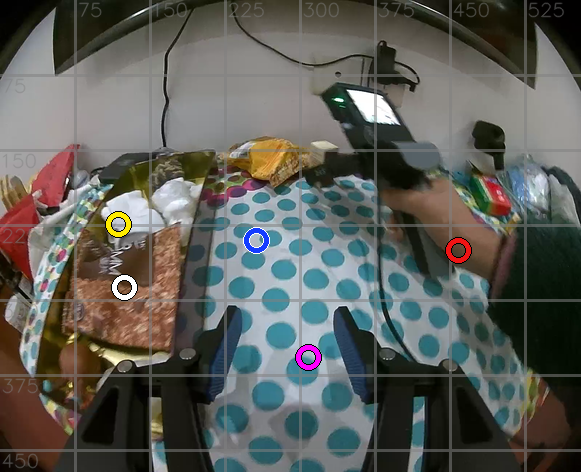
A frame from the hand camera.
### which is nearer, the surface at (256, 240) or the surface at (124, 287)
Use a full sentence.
Measured from the camera, the closer of the surface at (256, 240) and the surface at (124, 287) is the surface at (124, 287).

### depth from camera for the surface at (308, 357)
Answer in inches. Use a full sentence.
The distance from the camera to the surface at (308, 357) is 6.4 in.

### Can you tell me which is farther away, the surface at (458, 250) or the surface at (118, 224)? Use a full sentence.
Measured from the camera, the farther of the surface at (458, 250) and the surface at (118, 224) is the surface at (118, 224).

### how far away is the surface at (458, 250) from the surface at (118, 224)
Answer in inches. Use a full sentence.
A straight line from the surface at (118, 224) to the surface at (458, 250) would be 13.3 in long.

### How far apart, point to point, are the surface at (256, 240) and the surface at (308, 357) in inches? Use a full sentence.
The real-world distance between the surface at (256, 240) and the surface at (308, 357) is approximately 5.4 in.

